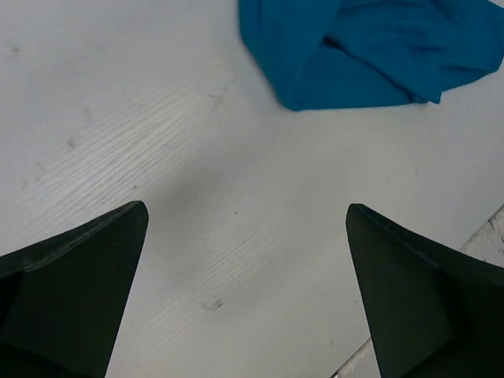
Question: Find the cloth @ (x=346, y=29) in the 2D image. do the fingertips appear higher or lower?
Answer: lower

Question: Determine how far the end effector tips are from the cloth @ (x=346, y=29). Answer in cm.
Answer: 23.0 cm

